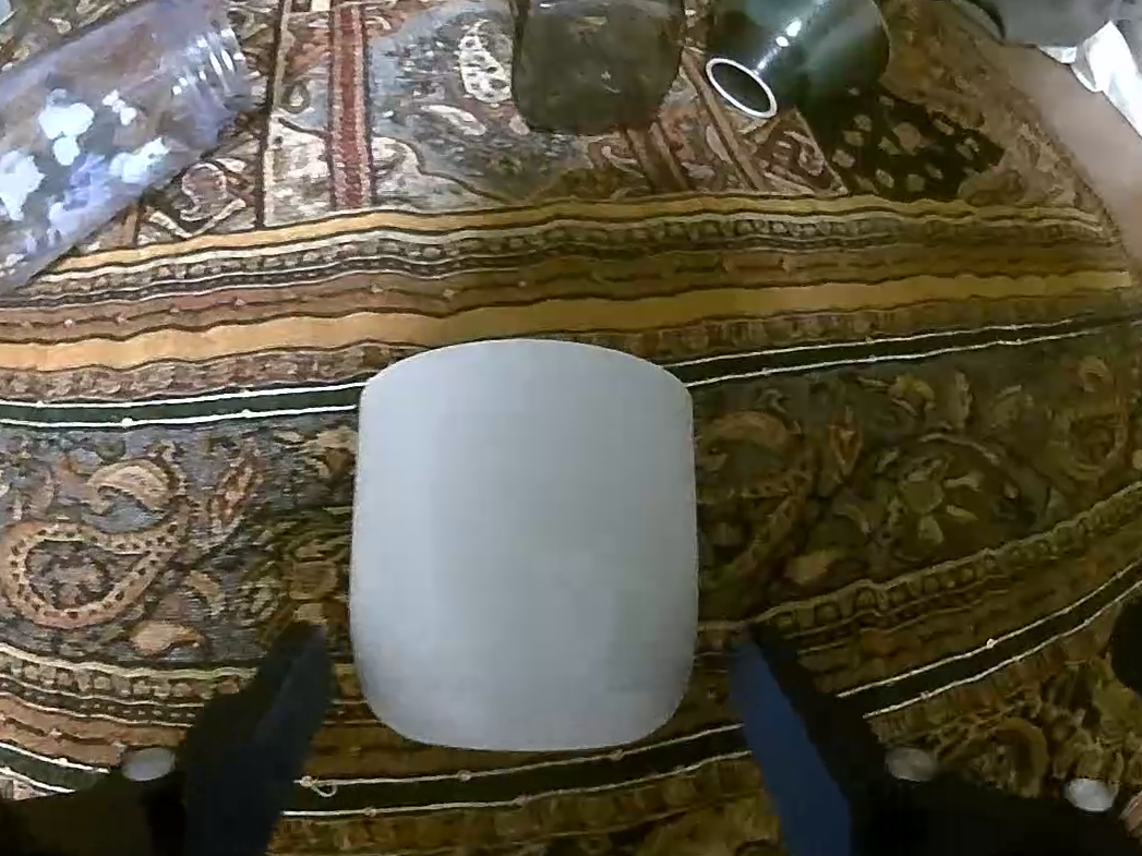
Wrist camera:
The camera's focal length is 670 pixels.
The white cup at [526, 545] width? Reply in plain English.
60 millimetres or so.
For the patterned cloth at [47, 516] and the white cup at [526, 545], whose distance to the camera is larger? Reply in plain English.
That would be the patterned cloth.
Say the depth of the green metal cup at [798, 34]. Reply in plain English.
193 millimetres, roughly.
